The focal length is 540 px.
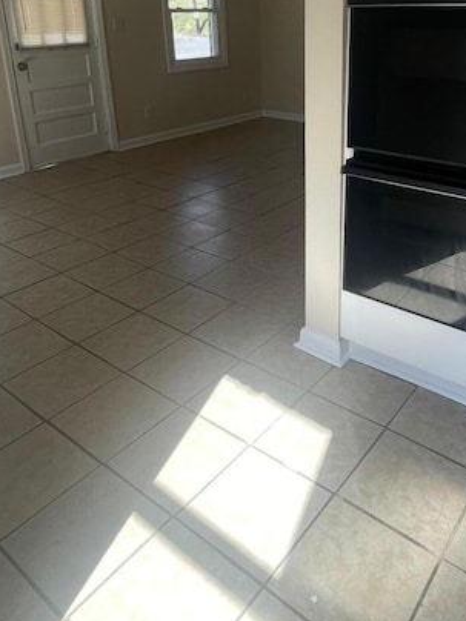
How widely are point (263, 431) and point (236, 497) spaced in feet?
0.84

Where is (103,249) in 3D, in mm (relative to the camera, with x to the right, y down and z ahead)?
(-739, -393, 3276)

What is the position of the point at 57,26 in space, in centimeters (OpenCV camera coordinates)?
(-154, -249, 447)

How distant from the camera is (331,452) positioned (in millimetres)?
1814

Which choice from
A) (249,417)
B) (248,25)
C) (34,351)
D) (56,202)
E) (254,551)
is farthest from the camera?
(248,25)

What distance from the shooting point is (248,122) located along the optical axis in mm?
6458

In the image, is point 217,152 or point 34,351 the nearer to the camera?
point 34,351

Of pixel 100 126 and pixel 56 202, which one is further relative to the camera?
pixel 100 126

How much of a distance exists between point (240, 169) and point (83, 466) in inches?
129

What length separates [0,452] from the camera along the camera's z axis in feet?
6.51

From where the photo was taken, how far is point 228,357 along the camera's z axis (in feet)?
7.47

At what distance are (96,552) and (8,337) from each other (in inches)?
47.5

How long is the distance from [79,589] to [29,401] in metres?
0.79

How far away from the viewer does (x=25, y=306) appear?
2770mm

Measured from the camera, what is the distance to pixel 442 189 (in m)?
1.49

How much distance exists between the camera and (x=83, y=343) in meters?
2.46

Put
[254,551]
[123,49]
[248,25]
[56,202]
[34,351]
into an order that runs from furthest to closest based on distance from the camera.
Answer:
1. [248,25]
2. [123,49]
3. [56,202]
4. [34,351]
5. [254,551]

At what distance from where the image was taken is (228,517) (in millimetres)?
1670

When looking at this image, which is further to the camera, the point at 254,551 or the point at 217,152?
the point at 217,152

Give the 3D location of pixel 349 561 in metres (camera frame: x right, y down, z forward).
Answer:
(0.31, 0.60, 1.52)

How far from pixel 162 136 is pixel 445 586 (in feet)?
16.8

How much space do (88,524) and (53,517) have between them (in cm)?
11

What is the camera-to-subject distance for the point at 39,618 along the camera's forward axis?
152 cm
